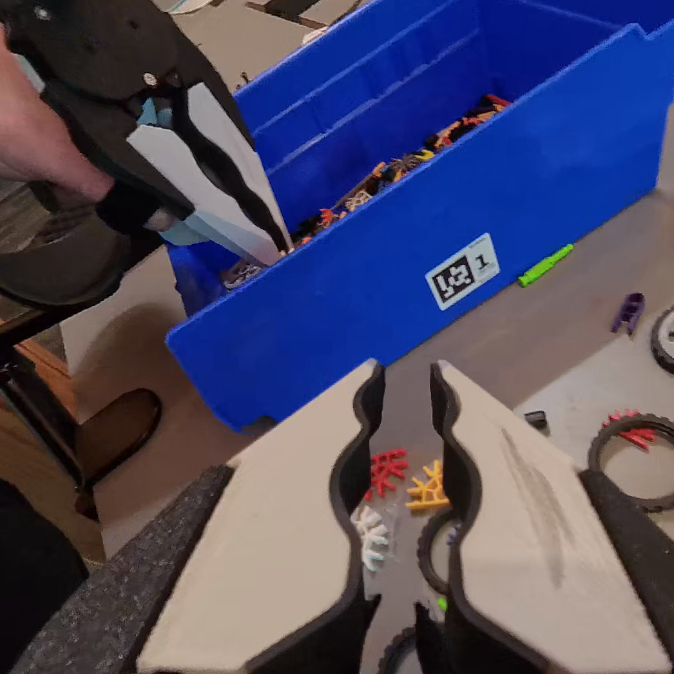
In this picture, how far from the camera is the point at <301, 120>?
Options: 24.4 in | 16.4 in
16.4 in

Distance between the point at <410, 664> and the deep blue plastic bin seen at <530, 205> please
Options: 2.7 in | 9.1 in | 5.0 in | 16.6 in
9.1 in

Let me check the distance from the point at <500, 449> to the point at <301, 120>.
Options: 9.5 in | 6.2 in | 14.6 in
14.6 in

